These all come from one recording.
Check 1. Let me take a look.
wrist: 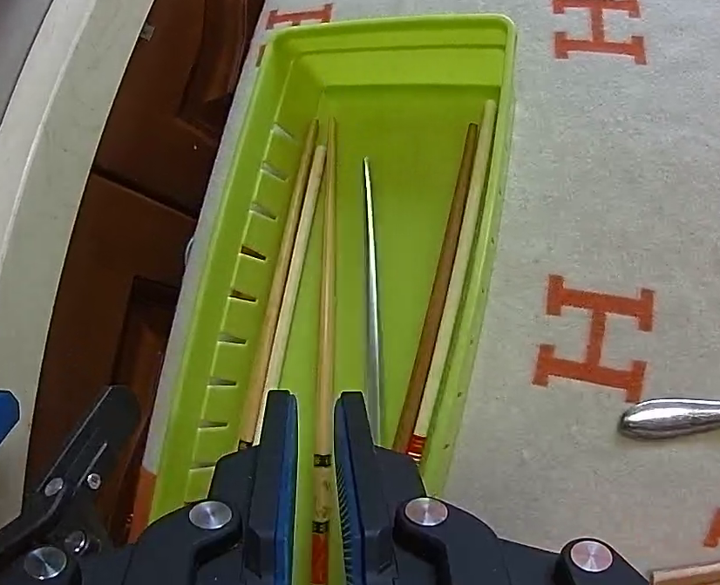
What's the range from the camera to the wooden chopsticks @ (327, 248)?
approximately 0.248 m

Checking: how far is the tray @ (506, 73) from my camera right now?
approximately 0.183 m

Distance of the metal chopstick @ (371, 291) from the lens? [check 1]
approximately 0.236 m

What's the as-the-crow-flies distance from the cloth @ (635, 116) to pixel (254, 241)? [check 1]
approximately 0.183 m

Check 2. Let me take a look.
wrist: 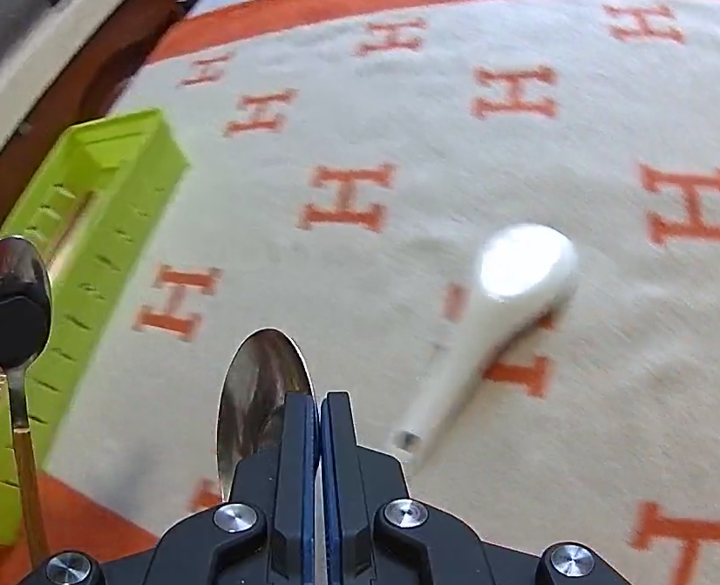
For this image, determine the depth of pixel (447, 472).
approximately 0.187 m

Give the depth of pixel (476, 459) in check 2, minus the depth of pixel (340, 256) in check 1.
-0.062 m

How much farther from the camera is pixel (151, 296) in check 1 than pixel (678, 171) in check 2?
0.120 m

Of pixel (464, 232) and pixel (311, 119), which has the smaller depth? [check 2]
pixel (464, 232)

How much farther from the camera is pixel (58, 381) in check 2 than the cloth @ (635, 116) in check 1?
0.060 m

